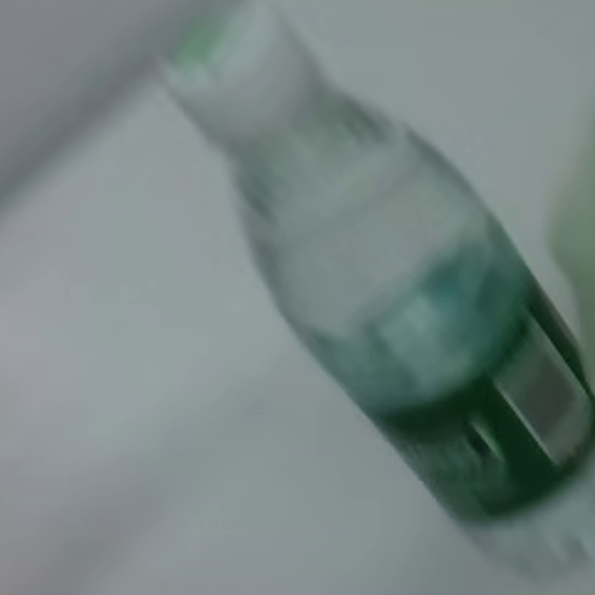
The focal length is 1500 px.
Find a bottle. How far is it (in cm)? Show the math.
Position in the image: (392, 273)
Opposite edges: (315, 355), (491, 218)
Span in the image = √((491 − 315)² + (355 − 218)²) = 223 px
Real span ≈ 5.6 cm
Depth = focal length × real span / span in the image = 1500 × 5.6 / 223 = 37.7 cm
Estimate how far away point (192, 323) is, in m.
0.609
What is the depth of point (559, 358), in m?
0.395
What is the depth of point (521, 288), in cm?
38.5
